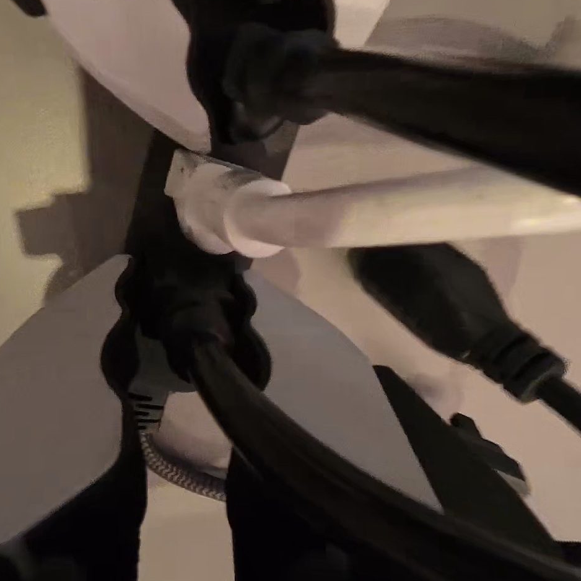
Does the surface at 222,142 or the surface at 486,264 sit farther from the camera?
=> surface at 486,264
What's the camera's distance to the surface at 185,532 in inches? Leave out the unit.
=> 8
What's the depth of the surface at 451,340 in this frame in inches? Leave out the unit.
=> 6
Compare the surface at 126,379 with the surface at 329,297: which one is closer to the camera?
=> surface at 126,379
What's the depth to the surface at 93,371 in inches? Leave out the unit.
=> 3
How long would a straight line from the surface at 222,142 to the surface at 451,340 be in inches? Leave out the unit.
=> 3
